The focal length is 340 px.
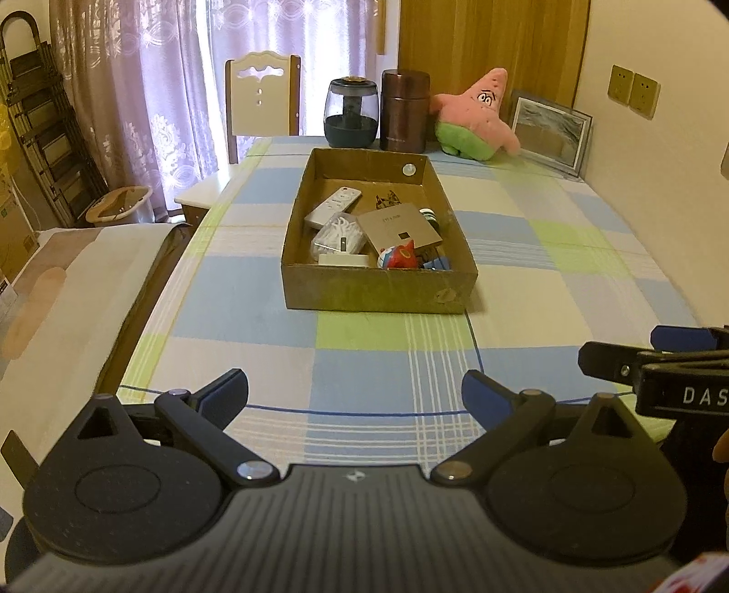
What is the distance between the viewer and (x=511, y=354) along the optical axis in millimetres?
344

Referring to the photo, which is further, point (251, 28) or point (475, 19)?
point (251, 28)

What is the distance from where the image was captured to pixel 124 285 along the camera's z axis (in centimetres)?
77.7

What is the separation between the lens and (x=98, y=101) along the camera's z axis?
1286 millimetres

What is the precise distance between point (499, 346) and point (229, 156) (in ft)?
5.037

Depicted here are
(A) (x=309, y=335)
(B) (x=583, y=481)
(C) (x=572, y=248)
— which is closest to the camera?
(B) (x=583, y=481)

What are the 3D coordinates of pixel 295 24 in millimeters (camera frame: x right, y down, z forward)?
(-275, -1216, 1202)

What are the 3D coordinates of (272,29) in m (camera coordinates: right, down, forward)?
(-0.380, -1.185, 1.191)

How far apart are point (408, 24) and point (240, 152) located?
1.092m

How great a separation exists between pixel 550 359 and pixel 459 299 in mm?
130

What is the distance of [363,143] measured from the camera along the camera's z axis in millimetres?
726

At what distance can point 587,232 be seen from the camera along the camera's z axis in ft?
1.744

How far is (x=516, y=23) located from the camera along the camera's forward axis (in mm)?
562

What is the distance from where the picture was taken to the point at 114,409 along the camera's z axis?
0.233ft

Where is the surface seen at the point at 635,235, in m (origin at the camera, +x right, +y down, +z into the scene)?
(0.603, -0.116, 0.540)

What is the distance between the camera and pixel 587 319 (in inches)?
14.86

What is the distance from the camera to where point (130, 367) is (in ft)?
1.022

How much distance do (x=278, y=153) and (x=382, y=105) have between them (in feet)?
0.854

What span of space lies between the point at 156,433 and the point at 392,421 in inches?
9.60

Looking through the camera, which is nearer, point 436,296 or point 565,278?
point 436,296

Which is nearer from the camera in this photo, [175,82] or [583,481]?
[583,481]

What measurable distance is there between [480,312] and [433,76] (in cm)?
61.3

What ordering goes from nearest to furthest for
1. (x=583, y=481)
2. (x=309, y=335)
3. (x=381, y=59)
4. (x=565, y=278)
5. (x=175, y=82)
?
1. (x=583, y=481)
2. (x=309, y=335)
3. (x=565, y=278)
4. (x=381, y=59)
5. (x=175, y=82)
